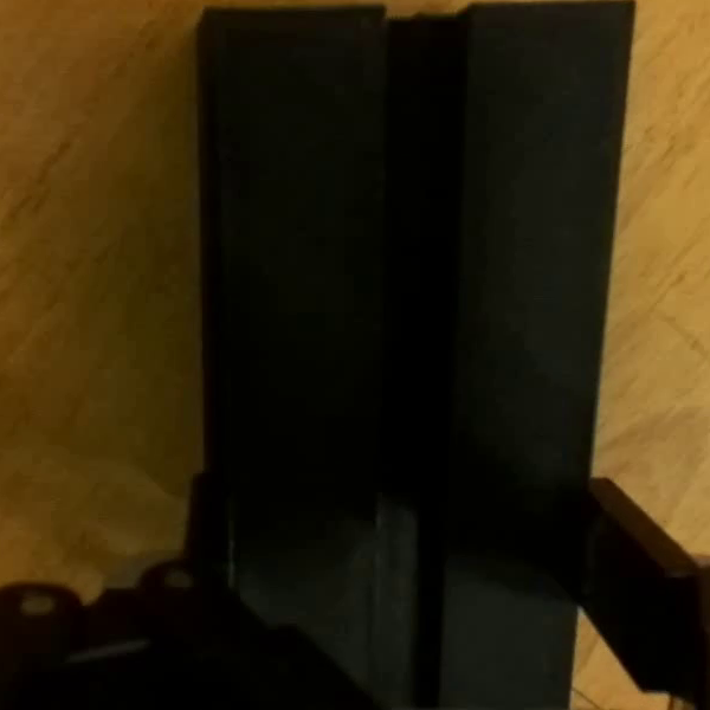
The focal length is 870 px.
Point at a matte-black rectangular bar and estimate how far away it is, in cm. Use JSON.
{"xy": [548, 50], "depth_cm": 13.2}
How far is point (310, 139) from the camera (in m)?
0.14
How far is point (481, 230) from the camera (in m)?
0.14
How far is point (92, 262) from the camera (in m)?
0.17
